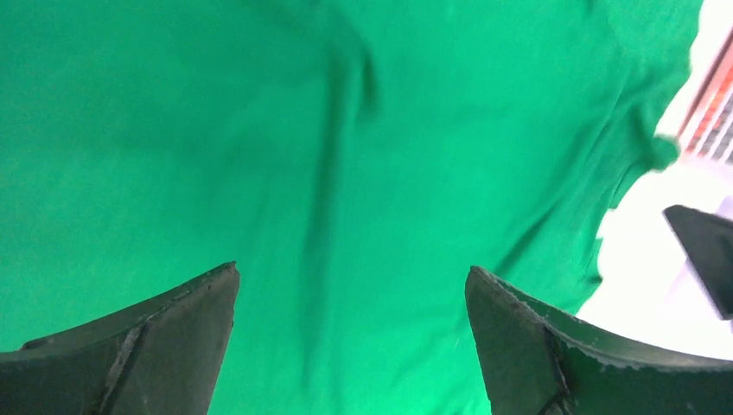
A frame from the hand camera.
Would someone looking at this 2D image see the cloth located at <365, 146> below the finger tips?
no

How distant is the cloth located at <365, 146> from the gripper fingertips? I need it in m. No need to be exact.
0.11 meters

